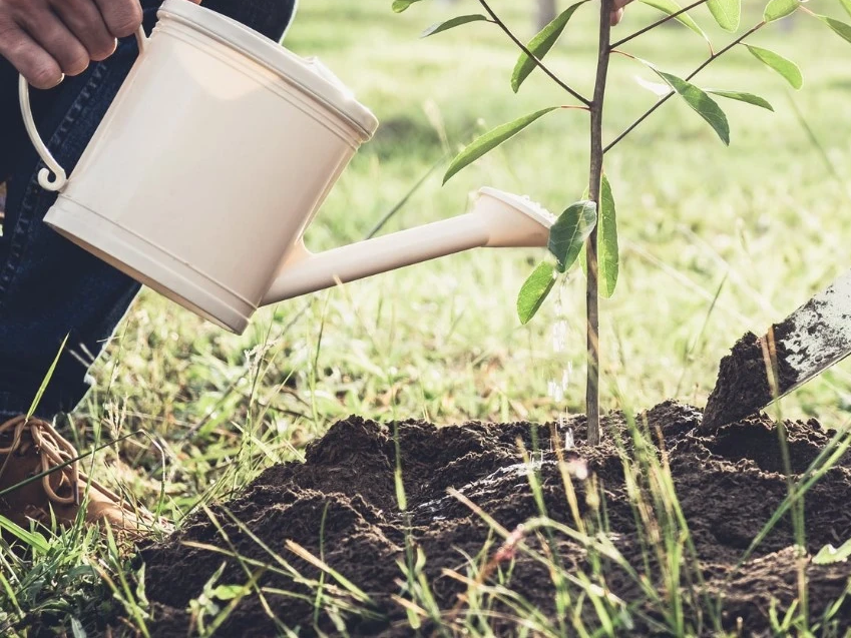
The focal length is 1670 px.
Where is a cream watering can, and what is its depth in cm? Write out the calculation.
Pixel: (237, 174)
Endpoints: (28, 126), (541, 246)
Span in the image = sqrt((541 - 28)^2 + (246 - 126)^2) = 527 px
Real span: about 33.2 cm
Distance from the camera = focal length * real span / span in the image = 1670 * 33.2 / 527 = 105.2 cm
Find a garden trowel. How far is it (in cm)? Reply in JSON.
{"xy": [821, 329], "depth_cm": 111.5}
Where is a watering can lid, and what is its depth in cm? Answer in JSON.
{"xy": [276, 60], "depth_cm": 104.1}
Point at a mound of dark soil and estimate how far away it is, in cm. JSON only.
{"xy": [567, 492], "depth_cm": 95.6}
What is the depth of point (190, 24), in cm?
104.4
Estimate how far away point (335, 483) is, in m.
1.073
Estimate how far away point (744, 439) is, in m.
1.116
